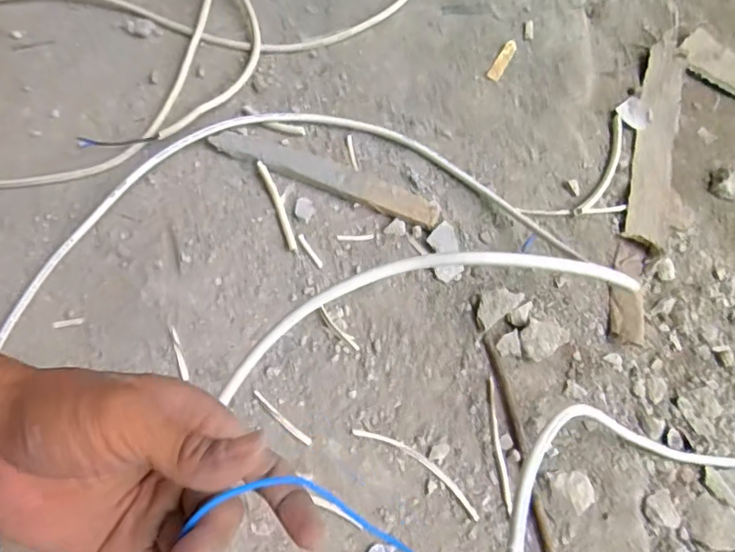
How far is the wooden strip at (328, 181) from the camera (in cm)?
60.5
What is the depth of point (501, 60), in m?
0.672
